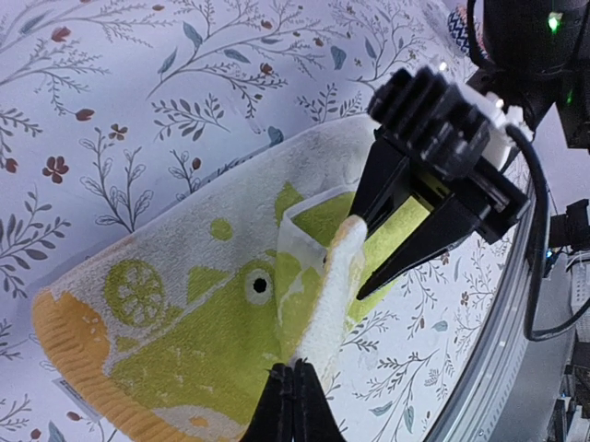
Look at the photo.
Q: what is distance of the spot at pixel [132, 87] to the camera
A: 0.180 meters
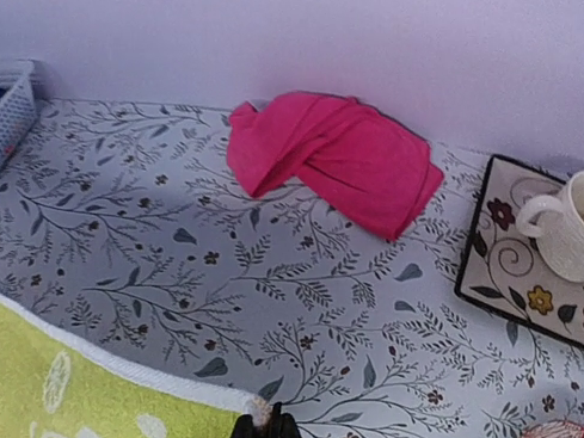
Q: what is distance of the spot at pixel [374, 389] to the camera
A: 0.358 meters
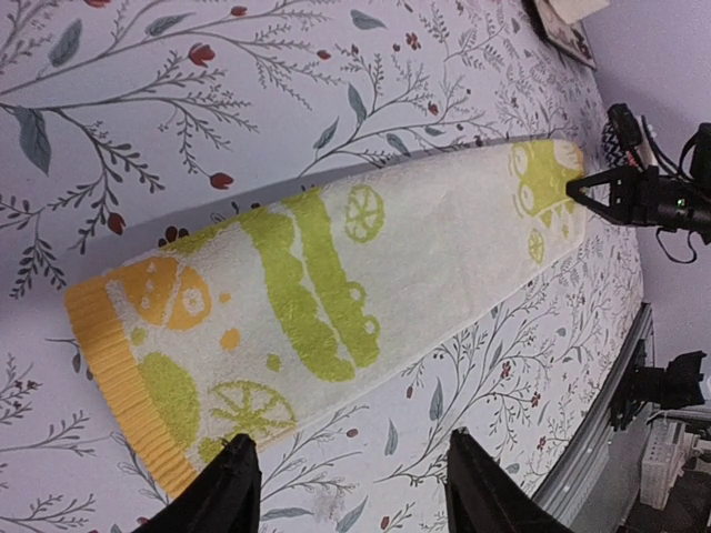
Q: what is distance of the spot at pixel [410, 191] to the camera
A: 0.235 meters
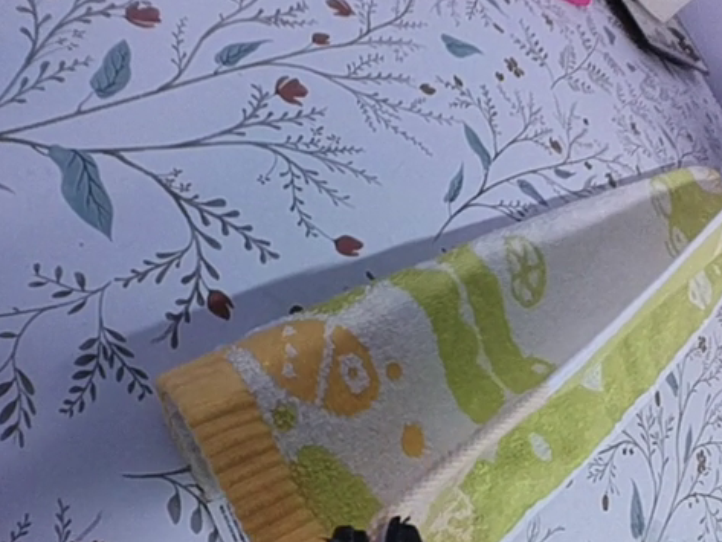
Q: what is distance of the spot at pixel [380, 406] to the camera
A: 0.168 meters
